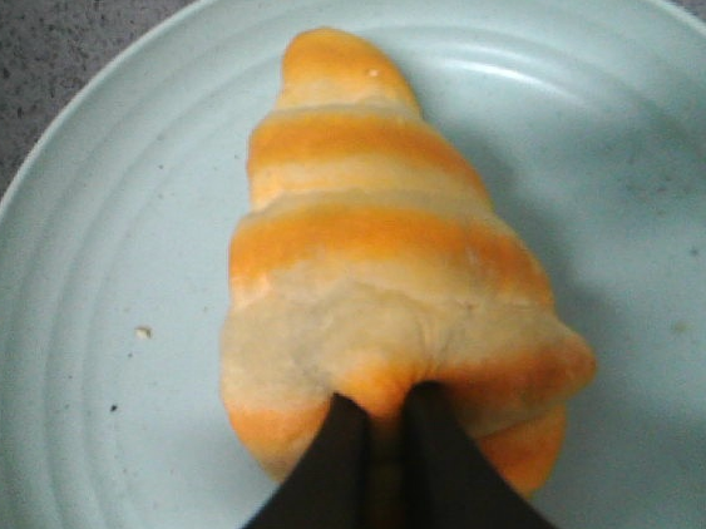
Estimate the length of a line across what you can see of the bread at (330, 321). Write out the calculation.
Real span ~ 6.9 cm
Endpoints: (222, 396), (492, 210)
Span in pixels = sqrt((492 - 222)**2 + (396 - 210)**2) = 328 px
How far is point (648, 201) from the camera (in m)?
0.15
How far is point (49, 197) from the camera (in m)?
0.15
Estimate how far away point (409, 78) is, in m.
0.16
